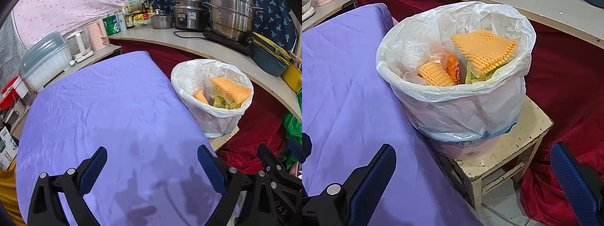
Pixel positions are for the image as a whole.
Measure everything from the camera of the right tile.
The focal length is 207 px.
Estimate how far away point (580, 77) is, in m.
0.474
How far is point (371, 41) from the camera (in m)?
0.387
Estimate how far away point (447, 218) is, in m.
0.192
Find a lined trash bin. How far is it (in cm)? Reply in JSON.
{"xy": [459, 100], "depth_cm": 26.2}
